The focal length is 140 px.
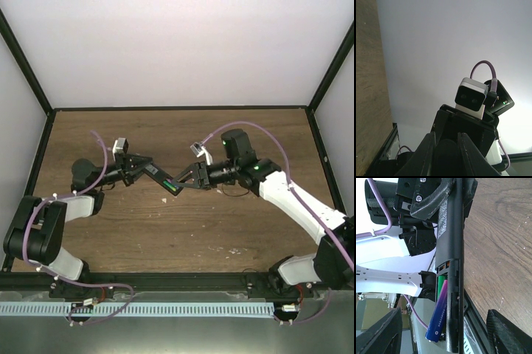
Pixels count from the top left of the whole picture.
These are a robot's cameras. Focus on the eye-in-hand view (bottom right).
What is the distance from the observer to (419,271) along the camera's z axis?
829 mm

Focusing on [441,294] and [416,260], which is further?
[416,260]

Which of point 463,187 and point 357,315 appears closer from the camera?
point 463,187

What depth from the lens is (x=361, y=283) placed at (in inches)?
14.26

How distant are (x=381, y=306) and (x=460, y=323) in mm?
3443

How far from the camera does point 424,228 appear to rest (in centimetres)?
28.5

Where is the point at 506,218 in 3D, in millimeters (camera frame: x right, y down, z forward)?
(167, -128, 378)

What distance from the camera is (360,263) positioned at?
0.312 meters

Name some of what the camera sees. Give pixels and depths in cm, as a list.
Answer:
- blue-purple battery [438,319]: 9.7 cm
- green battery [441,284]: 11.5 cm
- remote [454,233]: 10.8 cm

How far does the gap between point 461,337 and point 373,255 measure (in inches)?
11.01

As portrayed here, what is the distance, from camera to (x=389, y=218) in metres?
0.240

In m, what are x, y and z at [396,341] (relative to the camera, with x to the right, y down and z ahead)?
(-0.022, 0.035, 0.066)

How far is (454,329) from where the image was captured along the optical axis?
0.295 feet

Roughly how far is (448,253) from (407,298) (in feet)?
1.245

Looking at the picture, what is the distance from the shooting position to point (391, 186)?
219 mm

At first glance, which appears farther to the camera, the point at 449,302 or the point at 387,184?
the point at 387,184

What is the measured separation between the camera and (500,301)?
1.155 feet

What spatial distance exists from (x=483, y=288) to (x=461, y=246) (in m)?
0.332
